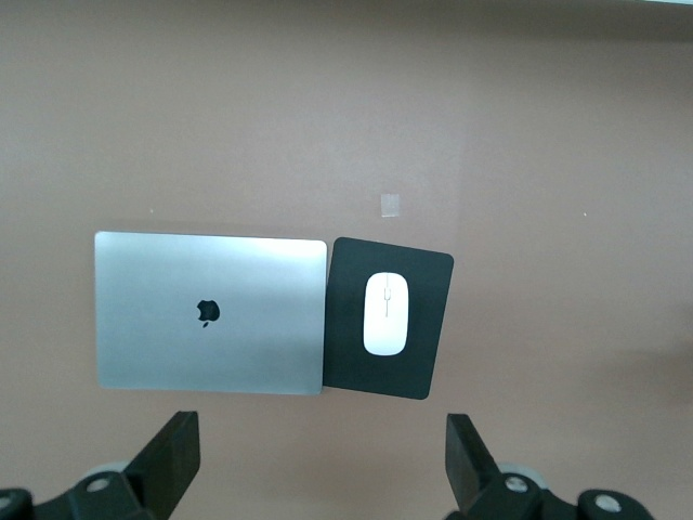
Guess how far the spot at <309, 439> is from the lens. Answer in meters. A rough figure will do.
Roughly 0.59m from the viewpoint.
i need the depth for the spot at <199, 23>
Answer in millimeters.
The spot at <199, 23> sits about 522mm away.
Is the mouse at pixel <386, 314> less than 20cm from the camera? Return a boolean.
false
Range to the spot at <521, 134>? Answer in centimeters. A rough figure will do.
It's 55cm away.
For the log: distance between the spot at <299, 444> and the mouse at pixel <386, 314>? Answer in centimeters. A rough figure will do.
approx 23cm
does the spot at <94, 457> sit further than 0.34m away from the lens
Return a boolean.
true
